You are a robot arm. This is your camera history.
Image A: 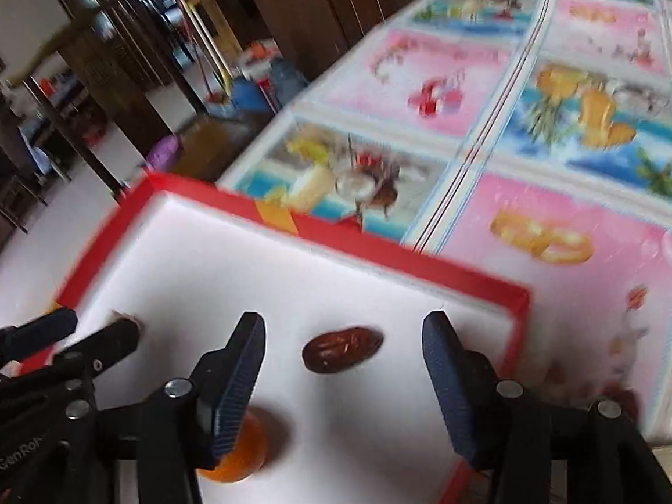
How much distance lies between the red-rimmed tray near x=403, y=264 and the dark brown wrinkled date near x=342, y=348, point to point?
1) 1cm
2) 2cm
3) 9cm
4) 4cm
4
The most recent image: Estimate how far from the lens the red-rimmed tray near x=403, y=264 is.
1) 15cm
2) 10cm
1
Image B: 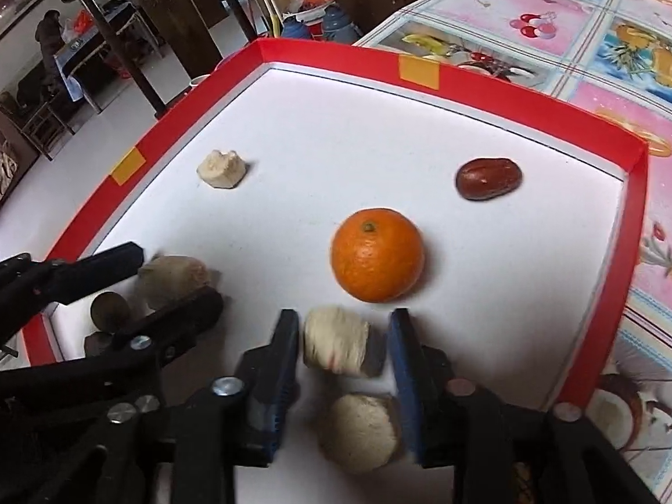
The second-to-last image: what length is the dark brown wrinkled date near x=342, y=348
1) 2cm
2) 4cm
2
